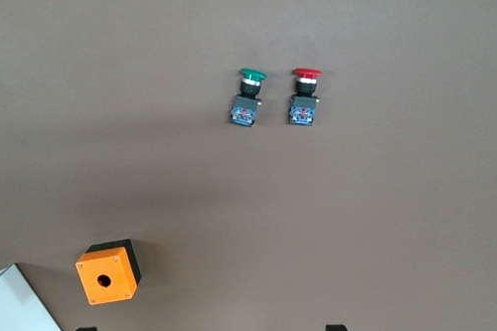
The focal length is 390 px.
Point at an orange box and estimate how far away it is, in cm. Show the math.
Pixel: (108, 270)
Opposite edges: (81, 281), (136, 264)
Span in the image = sqrt((136 - 81)**2 + (281 - 264)**2) = 58 px
Physical span ~ 8.9 cm
Depth = focal length * physical span / span in the image = 390 * 8.9 / 58 = 59.8 cm
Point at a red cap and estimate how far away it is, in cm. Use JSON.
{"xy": [305, 72], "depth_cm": 54.0}
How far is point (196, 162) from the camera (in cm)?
61.0
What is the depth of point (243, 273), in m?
0.67
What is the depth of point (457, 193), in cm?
61.8
